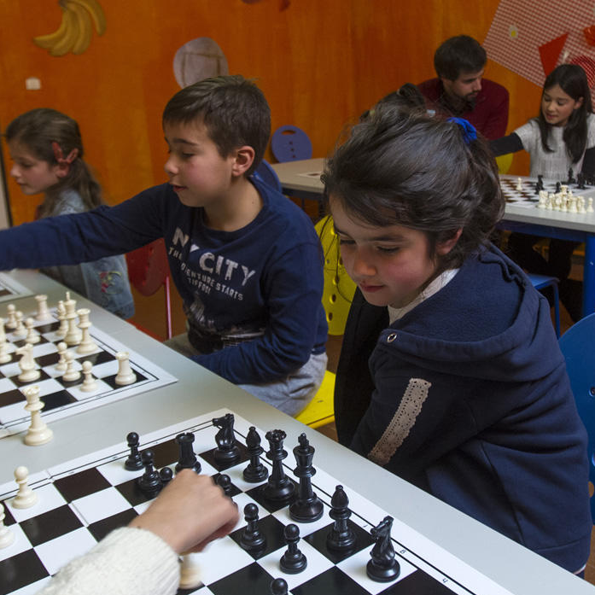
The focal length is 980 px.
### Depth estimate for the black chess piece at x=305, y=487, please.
98.5cm.

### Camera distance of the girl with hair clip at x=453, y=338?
106.3cm.

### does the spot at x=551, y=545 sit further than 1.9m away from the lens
No.

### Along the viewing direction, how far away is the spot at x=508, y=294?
110.7cm.

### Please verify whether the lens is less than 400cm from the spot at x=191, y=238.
Yes.

